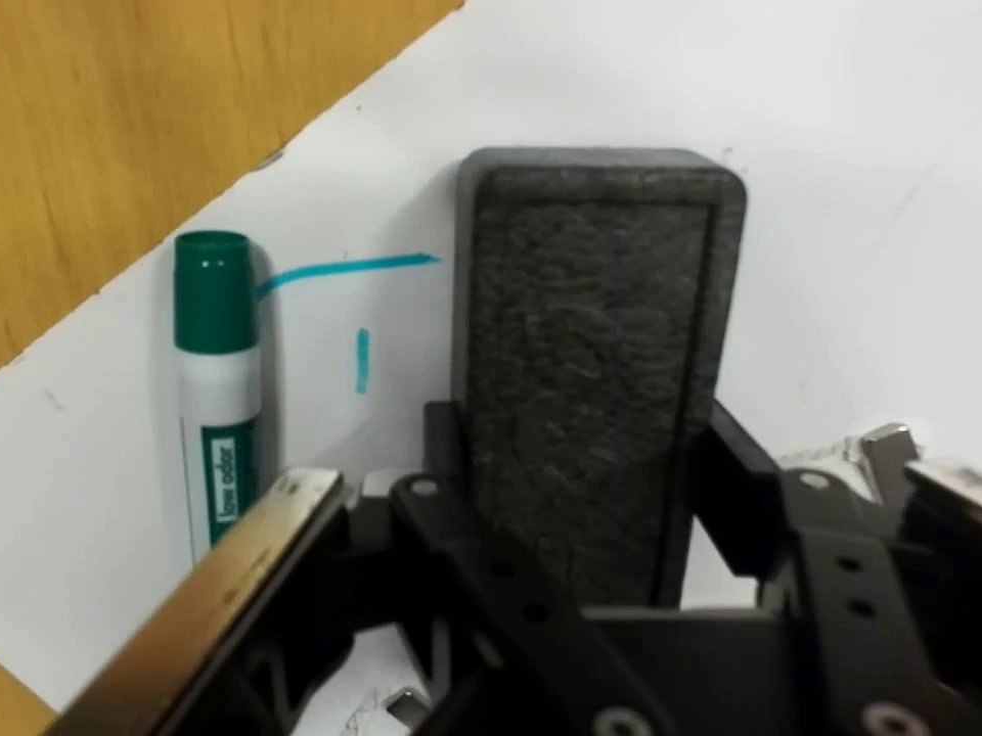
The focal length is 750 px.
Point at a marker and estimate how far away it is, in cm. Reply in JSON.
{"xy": [216, 330], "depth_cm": 16.2}
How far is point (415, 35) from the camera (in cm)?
15.5
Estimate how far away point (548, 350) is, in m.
0.141
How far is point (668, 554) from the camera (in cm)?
15.6
